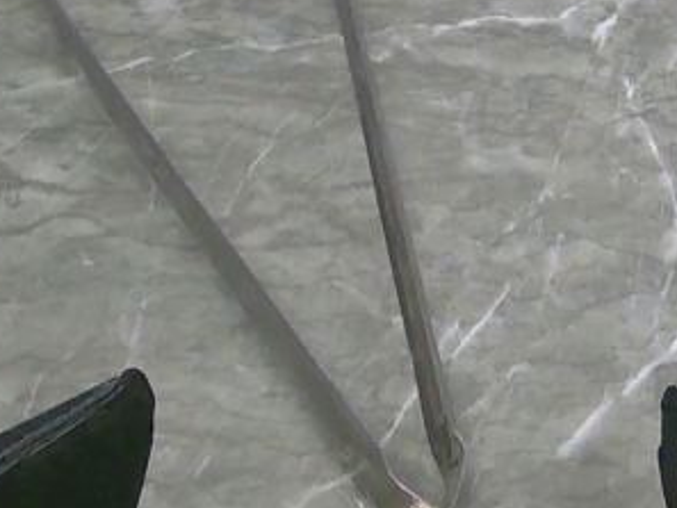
Find the distance between the point at (235, 308) and the point at (390, 124). Measure in cm. 9.1 centimeters
In this picture, how far from the camera is the point at (208, 333)? Measure in cm. 26.1 centimeters
what depth is the point at (235, 308) at
Measure in cm. 26.6 centimeters
Who is nearer to the camera, the point at (206, 76) or the point at (443, 472)? the point at (443, 472)
farther from camera: the point at (215, 402) than the point at (390, 124)? (Y/N) N
Now find how far the point at (206, 76) is from the point at (443, 472). Measure in cm. 16.5 centimeters
Is the point at (288, 55) at less than 70 centimeters from the camera? (Y/N) Y
